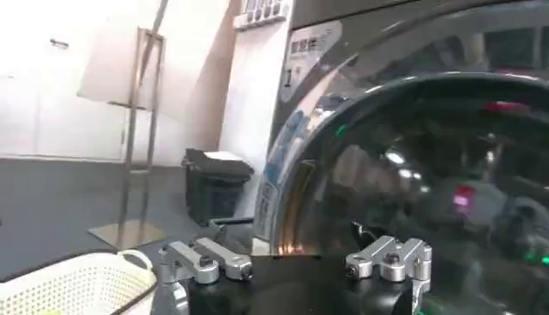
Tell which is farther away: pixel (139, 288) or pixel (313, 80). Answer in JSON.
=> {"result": "pixel (139, 288)"}
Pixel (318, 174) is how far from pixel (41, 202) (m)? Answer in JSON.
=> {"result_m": 2.09}
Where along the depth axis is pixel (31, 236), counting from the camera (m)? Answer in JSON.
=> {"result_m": 1.37}
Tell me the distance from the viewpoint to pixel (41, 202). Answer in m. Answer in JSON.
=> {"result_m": 1.78}
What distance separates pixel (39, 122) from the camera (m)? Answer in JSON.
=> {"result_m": 2.54}
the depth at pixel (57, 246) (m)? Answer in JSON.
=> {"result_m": 1.33}
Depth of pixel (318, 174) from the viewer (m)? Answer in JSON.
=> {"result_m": 0.42}
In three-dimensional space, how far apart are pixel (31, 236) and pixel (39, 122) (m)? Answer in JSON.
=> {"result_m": 1.68}
